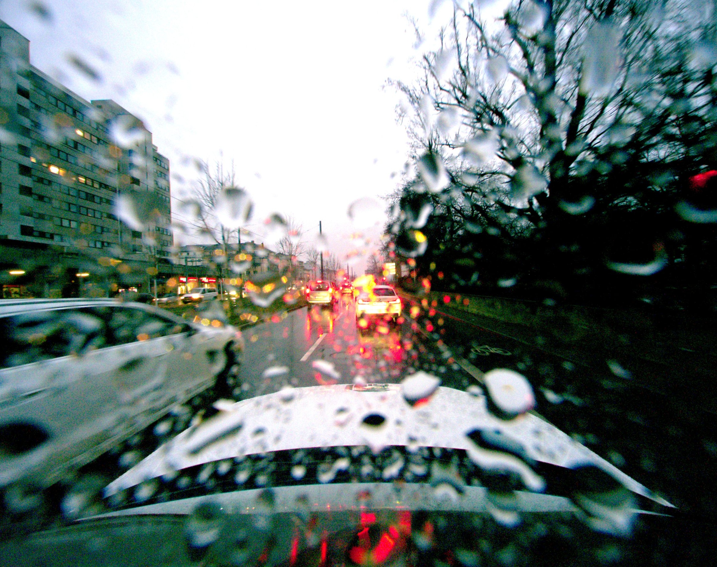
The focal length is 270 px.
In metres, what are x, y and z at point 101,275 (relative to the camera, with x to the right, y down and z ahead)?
(-38.04, -0.98, 38.92)

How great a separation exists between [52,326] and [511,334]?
26.5ft

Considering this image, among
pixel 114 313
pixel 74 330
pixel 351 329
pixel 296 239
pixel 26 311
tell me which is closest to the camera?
pixel 26 311

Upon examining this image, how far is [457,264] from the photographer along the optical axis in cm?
1632

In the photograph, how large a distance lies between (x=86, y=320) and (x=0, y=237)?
51.4 m

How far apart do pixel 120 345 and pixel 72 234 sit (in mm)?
64338

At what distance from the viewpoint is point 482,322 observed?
929 cm

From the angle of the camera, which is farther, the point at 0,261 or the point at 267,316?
the point at 0,261

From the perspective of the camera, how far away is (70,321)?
211 cm

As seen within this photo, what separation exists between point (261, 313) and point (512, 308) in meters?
10.9

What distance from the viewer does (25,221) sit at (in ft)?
122

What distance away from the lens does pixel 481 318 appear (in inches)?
436

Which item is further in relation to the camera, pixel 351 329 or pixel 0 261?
pixel 0 261

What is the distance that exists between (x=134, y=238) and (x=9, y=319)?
69959 mm

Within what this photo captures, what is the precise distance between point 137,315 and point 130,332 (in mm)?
246

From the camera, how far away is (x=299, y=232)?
21.6 meters

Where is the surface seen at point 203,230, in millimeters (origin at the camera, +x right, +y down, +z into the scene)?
(-6773, -2131, 11339)

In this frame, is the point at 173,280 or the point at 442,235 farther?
the point at 173,280

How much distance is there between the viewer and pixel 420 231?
78.6 ft

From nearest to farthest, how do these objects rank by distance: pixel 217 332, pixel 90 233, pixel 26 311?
pixel 26 311 → pixel 217 332 → pixel 90 233

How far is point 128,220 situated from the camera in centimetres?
5486

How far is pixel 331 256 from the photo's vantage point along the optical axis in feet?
137

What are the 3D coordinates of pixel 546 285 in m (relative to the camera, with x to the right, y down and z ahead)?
(6.42, 0.12, 9.43)
